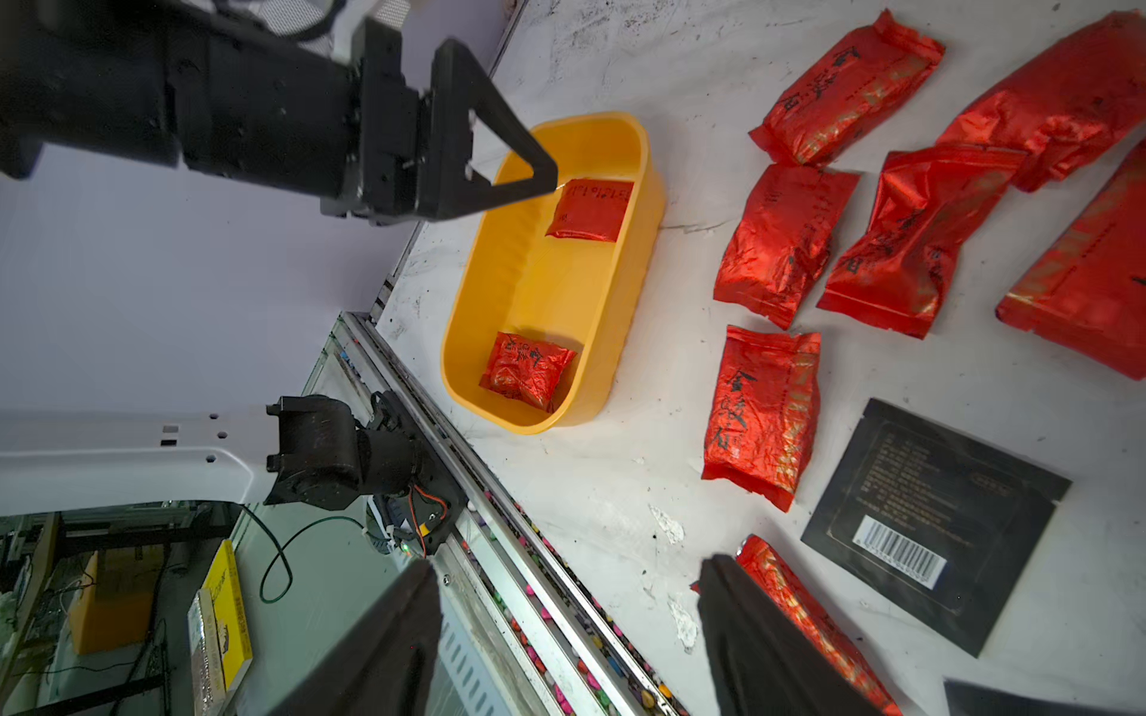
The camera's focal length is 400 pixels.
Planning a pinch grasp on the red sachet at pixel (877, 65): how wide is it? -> 57 millimetres
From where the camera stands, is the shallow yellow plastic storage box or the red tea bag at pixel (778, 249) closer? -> The red tea bag
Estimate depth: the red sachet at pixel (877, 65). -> 246 millimetres
